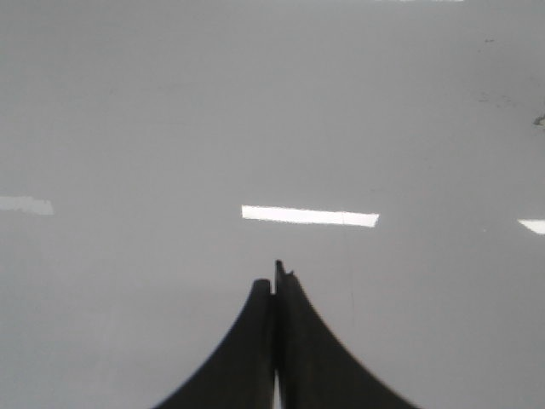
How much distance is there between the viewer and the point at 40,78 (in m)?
0.387

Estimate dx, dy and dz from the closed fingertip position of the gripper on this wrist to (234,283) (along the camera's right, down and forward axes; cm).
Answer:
(-3.3, 4.4, 24.3)

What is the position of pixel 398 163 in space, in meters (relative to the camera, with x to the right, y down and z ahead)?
(0.112, -0.028, 0.367)

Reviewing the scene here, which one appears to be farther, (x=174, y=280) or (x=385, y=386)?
(x=174, y=280)

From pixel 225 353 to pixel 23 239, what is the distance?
356 millimetres

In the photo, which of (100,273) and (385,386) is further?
(100,273)

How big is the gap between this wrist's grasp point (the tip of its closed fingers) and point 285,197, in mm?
253

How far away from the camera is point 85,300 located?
36.0 centimetres

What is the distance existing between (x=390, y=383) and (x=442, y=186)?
17.0 cm

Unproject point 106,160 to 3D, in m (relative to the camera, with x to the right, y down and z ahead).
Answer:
(-0.146, -0.031, 0.376)

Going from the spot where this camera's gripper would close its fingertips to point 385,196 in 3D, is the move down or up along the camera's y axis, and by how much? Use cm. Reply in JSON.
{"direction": "up", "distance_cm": 3.1}

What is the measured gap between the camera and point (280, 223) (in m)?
0.365

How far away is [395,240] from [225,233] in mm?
147

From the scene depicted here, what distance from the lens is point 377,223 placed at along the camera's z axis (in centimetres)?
36.2

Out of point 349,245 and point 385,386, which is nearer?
point 385,386

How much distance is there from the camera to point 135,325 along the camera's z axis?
35.7 cm

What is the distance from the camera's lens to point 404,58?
0.376 metres

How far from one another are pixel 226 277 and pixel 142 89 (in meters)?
0.185

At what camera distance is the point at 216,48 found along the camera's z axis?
0.385m

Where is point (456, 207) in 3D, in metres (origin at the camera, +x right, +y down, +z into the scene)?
(0.159, 0.011, 0.360)

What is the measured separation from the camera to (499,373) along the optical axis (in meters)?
0.345

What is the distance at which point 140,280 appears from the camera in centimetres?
36.1

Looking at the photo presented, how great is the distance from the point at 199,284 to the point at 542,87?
34.2 cm

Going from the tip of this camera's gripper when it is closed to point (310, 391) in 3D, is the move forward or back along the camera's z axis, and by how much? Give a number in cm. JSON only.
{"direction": "back", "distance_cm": 5.2}

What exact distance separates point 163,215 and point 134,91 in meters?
0.116
